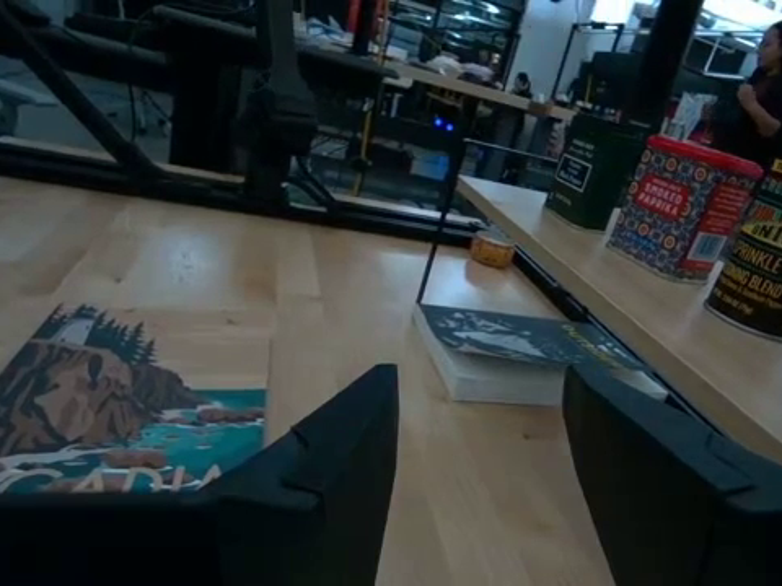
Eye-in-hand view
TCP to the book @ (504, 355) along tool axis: 31.5 centimetres
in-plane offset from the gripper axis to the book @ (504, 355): 5.1 centimetres right / 15.4 centimetres down
